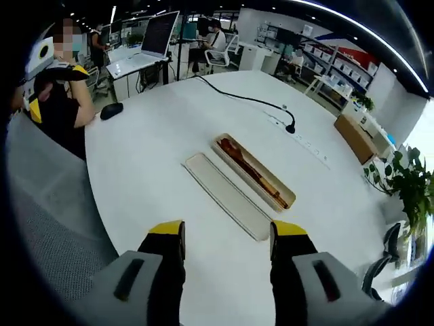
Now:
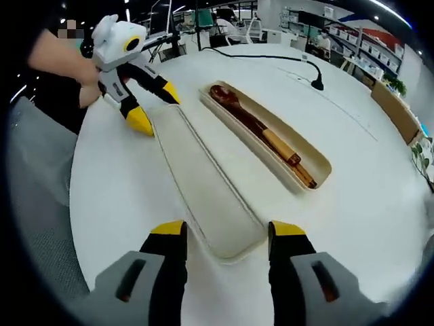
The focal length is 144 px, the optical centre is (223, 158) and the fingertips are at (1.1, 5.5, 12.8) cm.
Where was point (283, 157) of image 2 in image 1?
[270, 193]
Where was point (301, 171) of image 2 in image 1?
[279, 199]
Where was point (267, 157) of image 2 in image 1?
[261, 193]
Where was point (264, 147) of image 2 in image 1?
[259, 187]
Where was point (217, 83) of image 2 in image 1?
[225, 136]
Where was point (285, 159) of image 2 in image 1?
[271, 194]
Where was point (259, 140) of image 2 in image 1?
[258, 184]
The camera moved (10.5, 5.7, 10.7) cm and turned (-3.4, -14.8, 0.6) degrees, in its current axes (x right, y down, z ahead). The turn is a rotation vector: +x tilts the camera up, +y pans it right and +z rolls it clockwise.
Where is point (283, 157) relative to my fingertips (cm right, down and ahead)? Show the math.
Same point in image 1: (270, 193)
Lens distortion: too large to triangulate
Depth by eye ≈ 14.5 cm
Right of the camera ≈ 6.4 cm
Down from the camera ≈ -0.1 cm
From the fingertips = (right, down, depth) − fingertips = (6.4, -0.1, 14.5) − (1.1, 5.5, 12.8) = (5.3, -5.6, 1.7) cm
Between the fingers? no
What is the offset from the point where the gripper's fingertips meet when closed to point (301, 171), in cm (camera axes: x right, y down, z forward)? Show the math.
Same point in image 1: (279, 199)
Lens distortion: too large to triangulate
Depth by eye ≈ 13.8 cm
Right of the camera ≈ 8.3 cm
Down from the camera ≈ 1.4 cm
From the fingertips = (right, down, depth) − fingertips = (8.3, 1.4, 13.8) − (1.1, 5.5, 12.8) = (7.2, -4.1, 1.0) cm
Between the fingers? no
